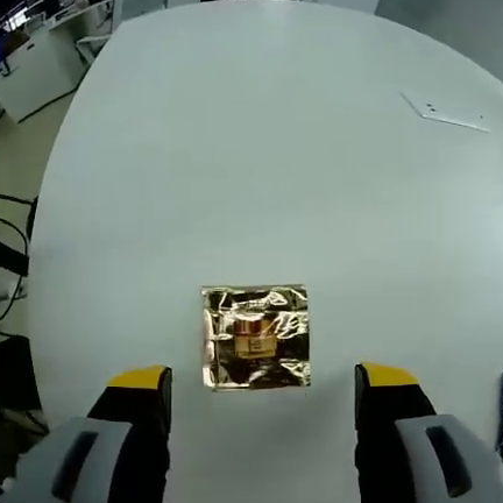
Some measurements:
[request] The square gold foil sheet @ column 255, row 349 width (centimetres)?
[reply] 6.2 centimetres
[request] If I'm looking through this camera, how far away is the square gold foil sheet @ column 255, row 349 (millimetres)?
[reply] 138 millimetres
